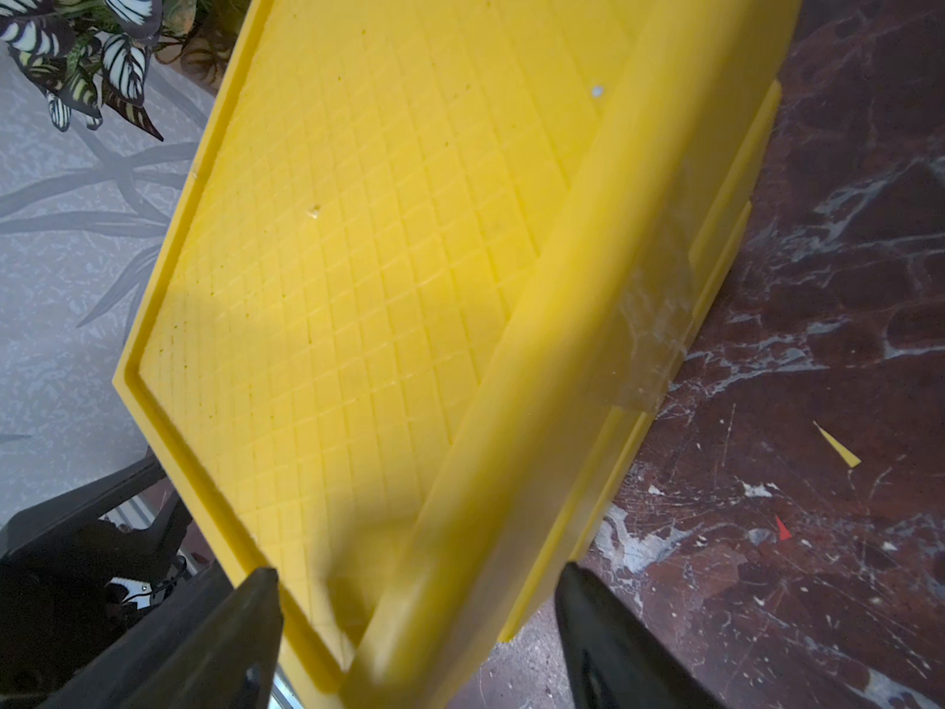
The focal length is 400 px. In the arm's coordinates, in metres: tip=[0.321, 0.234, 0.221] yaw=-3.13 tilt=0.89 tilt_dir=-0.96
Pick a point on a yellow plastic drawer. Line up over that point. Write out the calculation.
Yellow plastic drawer: pixel (460, 220)
Where the gripper would land: (420, 584)
Error right in the image ≈ 0.017 m
Error up in the image ≈ 0.080 m
Image right, in the arm's axes = (cos(yaw), sin(yaw)) = (cos(-3.13), sin(-3.13)) = (-1.000, -0.012)
Image up, in the arm's axes = (-sin(yaw), cos(yaw)) = (0.012, -1.000)
Move = error right · image right + error up · image up = 0.017 · (-1.000, -0.012) + 0.080 · (0.012, -1.000) = (-0.016, -0.080) m
Goal = tip + move = (0.321, 0.234) + (-0.016, -0.080) = (0.305, 0.154) m
Distance to move = √((-0.016)² + (-0.080)²) = 0.082 m
Lined up to begin with (within 0.02 m)? 0.082 ≥ 0.02, so no
